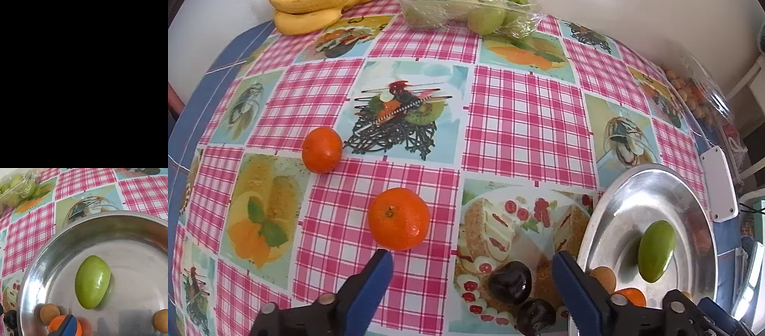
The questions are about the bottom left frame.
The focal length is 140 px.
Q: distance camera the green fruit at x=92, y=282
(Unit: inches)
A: approximately 5.5 inches
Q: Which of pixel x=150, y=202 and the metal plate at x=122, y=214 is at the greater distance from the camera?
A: pixel x=150, y=202
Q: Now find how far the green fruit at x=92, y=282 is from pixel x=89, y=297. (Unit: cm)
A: approximately 1.5 centimetres
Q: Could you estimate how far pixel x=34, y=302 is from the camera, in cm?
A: approximately 17.3 centimetres
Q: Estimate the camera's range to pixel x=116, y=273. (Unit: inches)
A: approximately 6.7 inches
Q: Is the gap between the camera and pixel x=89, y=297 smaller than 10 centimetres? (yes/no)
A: no
